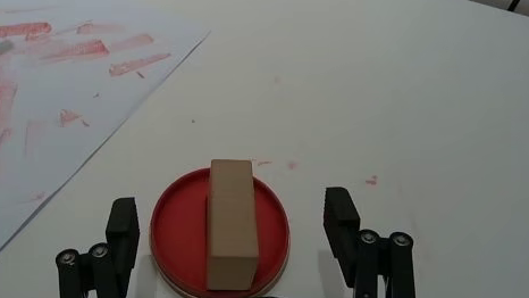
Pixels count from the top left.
<question>Tell me the width of the stamp @ x=231, y=222 in the real world.
1. 2 centimeters
2. 4 centimeters
3. 1 centimeter
4. 9 centimeters</question>
<answer>1. 2 centimeters</answer>
<question>From end to end, how long is the stamp @ x=231, y=222?
1. 9 centimeters
2. 3 centimeters
3. 5 centimeters
4. 14 centimeters</question>
<answer>3. 5 centimeters</answer>
